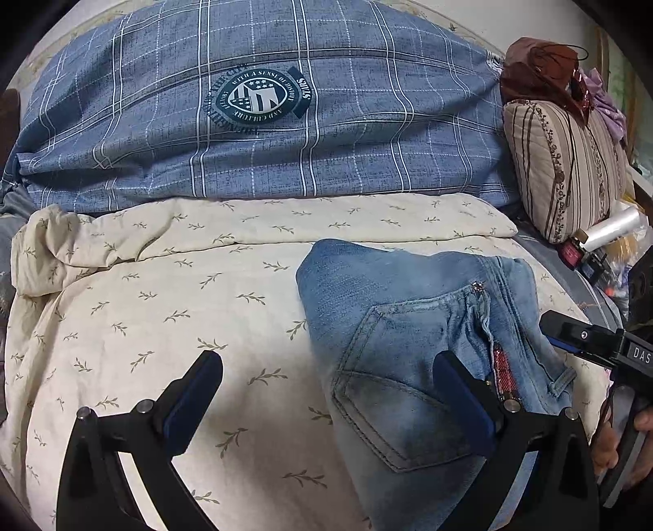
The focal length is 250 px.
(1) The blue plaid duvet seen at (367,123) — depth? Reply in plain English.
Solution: Roughly 32.9 cm from the viewpoint.
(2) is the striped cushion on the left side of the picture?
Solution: no, it's over on the right side.
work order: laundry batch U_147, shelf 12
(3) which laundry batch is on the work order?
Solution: batch U_147
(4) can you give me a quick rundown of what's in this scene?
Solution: a folded piece of blue denim lies on a cream bed cover with a small leafy print, with black gripper jaws reaching in from the bottom and a hand at the right edge. behind it is a bunched-up blue plaid fabric with a round emblem on it. a striped cushion and some assorted items sit off to the right.
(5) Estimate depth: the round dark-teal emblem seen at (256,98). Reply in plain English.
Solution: 28.1 cm from the camera.
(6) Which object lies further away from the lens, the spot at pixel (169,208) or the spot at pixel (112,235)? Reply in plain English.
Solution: Farther: the spot at pixel (169,208)
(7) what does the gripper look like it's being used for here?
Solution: it looks like someone is using the grippers to handle or fold a piece of denim clothing on a bed.
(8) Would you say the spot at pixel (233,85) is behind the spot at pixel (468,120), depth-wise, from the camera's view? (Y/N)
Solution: N
